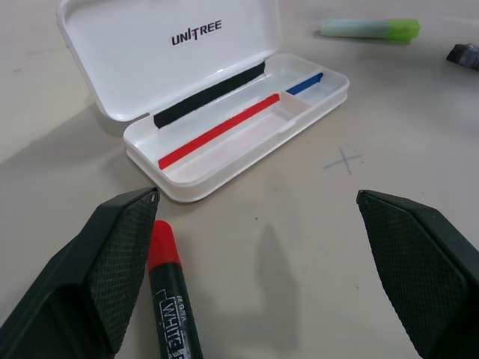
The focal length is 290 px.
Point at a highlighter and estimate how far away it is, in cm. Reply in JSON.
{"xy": [370, 29], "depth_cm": 32.5}
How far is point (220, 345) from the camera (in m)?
0.136
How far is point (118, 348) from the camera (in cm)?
6.9
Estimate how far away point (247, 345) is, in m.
0.135
